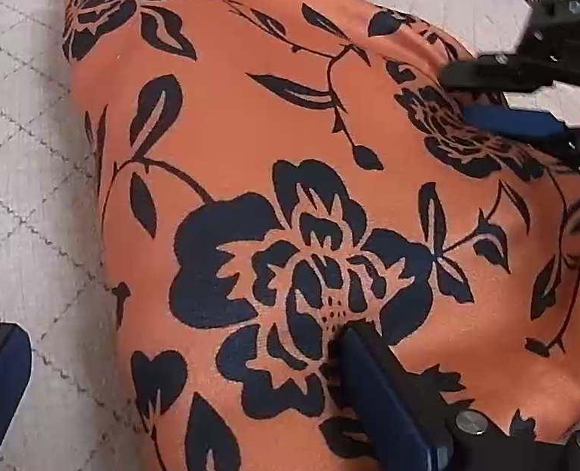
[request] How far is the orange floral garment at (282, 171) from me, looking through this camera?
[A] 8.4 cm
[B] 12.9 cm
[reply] B
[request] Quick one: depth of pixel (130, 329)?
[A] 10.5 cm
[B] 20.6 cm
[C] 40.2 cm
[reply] A
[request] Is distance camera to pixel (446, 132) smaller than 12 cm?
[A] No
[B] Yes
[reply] A
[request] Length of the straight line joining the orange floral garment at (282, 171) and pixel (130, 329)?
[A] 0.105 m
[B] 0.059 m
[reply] B
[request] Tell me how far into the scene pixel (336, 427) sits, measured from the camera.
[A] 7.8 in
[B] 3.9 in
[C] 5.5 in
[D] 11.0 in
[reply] B
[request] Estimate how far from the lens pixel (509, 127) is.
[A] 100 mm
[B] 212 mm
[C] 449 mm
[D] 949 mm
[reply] B
